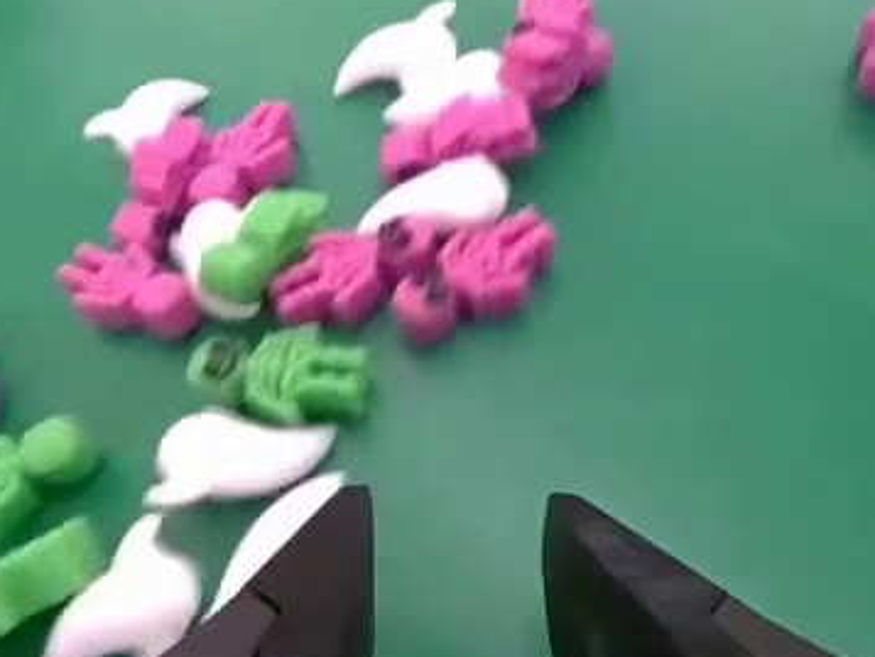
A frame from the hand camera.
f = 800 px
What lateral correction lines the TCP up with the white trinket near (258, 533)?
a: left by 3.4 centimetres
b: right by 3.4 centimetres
a
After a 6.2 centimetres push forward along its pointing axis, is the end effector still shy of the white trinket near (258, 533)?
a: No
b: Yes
a
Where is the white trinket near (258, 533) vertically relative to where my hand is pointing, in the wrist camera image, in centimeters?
Down by 1.8 centimetres.
